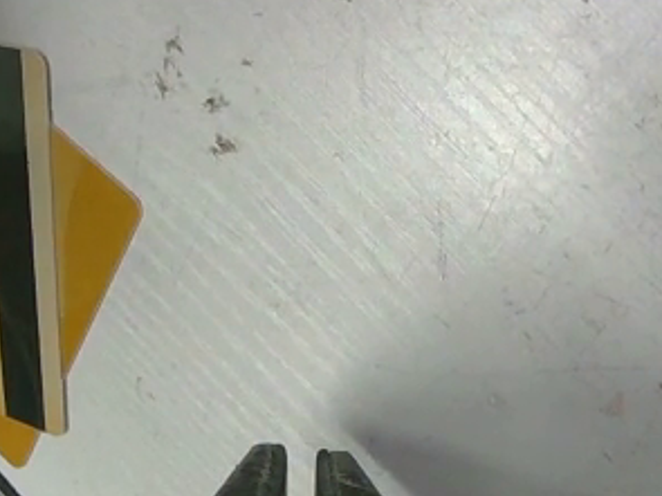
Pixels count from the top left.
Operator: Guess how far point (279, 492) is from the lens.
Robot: 12.8 cm
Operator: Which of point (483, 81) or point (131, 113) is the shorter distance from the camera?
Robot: point (483, 81)
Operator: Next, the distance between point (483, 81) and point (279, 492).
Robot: 6.8 cm
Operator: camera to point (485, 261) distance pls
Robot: 14.2 cm
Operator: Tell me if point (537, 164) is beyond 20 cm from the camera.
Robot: no
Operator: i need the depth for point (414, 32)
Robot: 13.8 cm
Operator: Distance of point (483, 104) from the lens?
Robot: 13.6 cm
